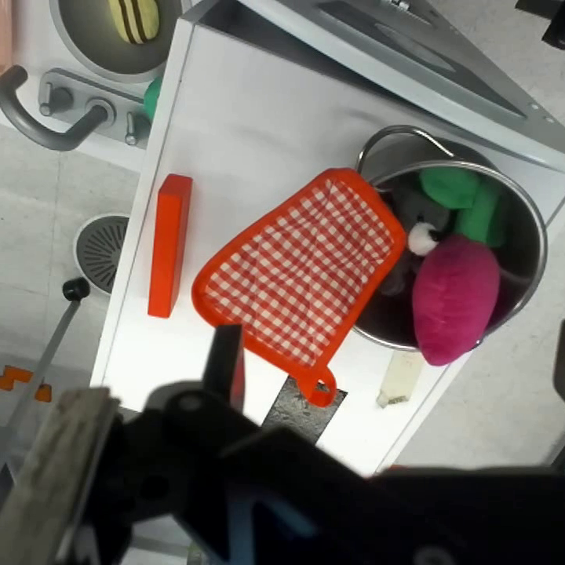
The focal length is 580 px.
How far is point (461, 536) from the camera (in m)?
0.074
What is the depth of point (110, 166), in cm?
125.0
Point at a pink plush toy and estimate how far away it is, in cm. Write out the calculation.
Location: (454, 293)
Opposite edges: (427, 360), (476, 242)
Size in pixels = sqrt((476 - 427)**2 + (360 - 242)**2) = 128 px
Actual size ~ 7.1 cm
Distance from the camera = focal length * actual size / size in pixels = 580 * 7.1 / 128 = 32.2 cm
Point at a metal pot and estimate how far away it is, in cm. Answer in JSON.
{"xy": [423, 151], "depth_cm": 30.7}
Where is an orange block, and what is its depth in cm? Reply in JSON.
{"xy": [176, 189], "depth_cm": 34.1}
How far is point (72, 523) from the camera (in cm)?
8.2
